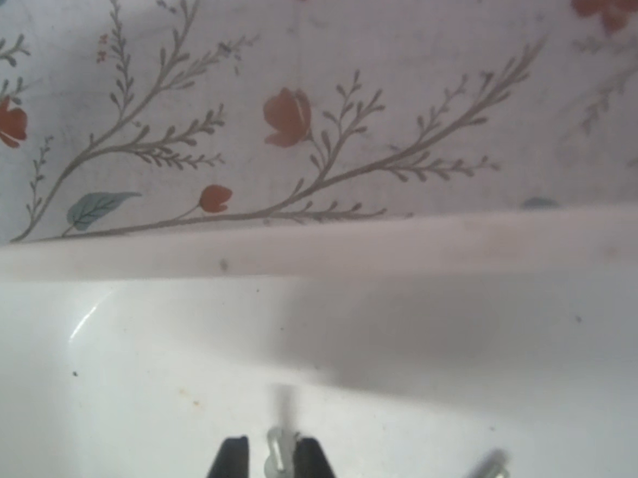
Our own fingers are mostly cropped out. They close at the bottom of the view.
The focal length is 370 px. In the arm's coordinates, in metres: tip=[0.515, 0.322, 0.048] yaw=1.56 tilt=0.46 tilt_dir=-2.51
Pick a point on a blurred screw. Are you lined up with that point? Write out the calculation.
Blurred screw: at (277, 464)
Where the gripper would land: (291, 414)
Gap right in the picture ≈ -0.005 m
Gap up in the picture ≈ -0.017 m
Picture right, in the arm's axes = (cos(yaw), sin(yaw)) = (cos(1.56), sin(1.56)) = (0.011, 1.000)
Picture up, in the arm's axes = (-sin(yaw), cos(yaw)) = (-1.000, 0.011)
Move = gap right * picture right + gap up * picture up = -0.005 * (0.011, 1.000) + (-0.017) * (-1.000, 0.011) = (0.017, -0.005) m
Target = tip + move = (0.515, 0.322) + (0.017, -0.005) = (0.532, 0.317) m
Length of the move = sqrt(0.017^2 + (-0.005)^2) = 0.018 m
Lined up (within 0.02 m)? 0.018 < 0.02, so yes
